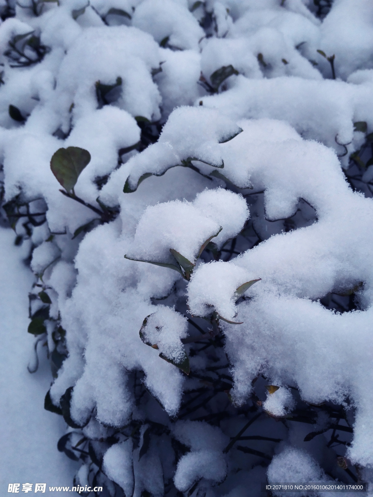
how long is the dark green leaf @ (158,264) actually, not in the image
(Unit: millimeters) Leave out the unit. 41
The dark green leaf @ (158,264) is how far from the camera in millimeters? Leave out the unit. 280
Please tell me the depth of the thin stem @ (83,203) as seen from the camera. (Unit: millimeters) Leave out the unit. 386
